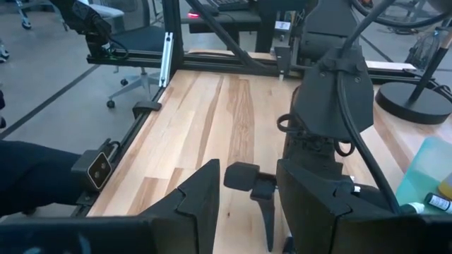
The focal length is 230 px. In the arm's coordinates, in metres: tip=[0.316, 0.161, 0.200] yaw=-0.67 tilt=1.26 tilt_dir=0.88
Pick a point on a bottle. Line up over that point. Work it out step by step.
Bottle: pixel (433, 200)
Where the gripper would land: below the image
Error right in the image ≈ 0.312 m
Error up in the image ≈ 0.125 m
Image right, in the arm's axes = (cos(yaw), sin(yaw)) = (cos(-0.67), sin(-0.67)) = (0.784, -0.621)
Image up, in the arm's axes = (-sin(yaw), cos(yaw)) = (0.621, 0.784)
Move = error right × image right + error up × image up = 0.312 × (0.784, -0.621) + 0.125 × (0.621, 0.784) = (0.322, -0.096) m
Target = tip + move = (0.316, 0.161) + (0.322, -0.096) = (0.638, 0.065) m
Length of the move = √(0.322² + (-0.096)²) = 0.336 m
Lined up before moving (within 0.02 m)? 0.336 ≥ 0.02, so no
